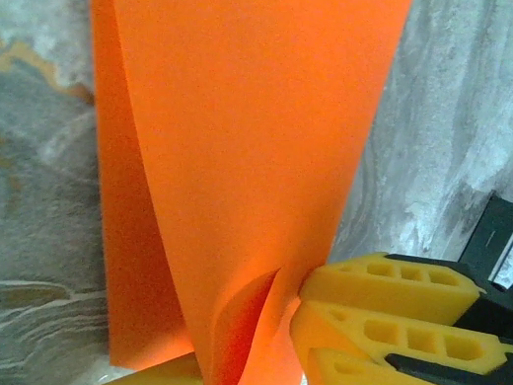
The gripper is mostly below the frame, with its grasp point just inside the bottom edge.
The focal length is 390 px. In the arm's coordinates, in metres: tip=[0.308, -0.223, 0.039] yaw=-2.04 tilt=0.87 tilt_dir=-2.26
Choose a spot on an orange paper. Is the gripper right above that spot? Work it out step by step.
Orange paper: at (255, 86)
Where the gripper would land: (211, 332)
Offset right in the image ≈ 0.025 m
Offset up in the image ≈ 0.057 m
Image right, in the arm's axes = (cos(yaw), sin(yaw)) = (cos(-2.04), sin(-2.04)) = (-0.452, -0.892)
Image up, in the arm's axes = (-sin(yaw), cos(yaw)) = (0.892, -0.452)
Move = offset right × image right + offset up × image up = 0.025 × (-0.452, -0.892) + 0.057 × (0.892, -0.452) = (0.040, -0.048) m
Target = tip + move = (0.308, -0.223) + (0.040, -0.048) = (0.348, -0.271) m
Distance to move = √(0.040² + (-0.048)²) = 0.062 m
Lined up (within 0.02 m)? 0.062 ≥ 0.02, so no
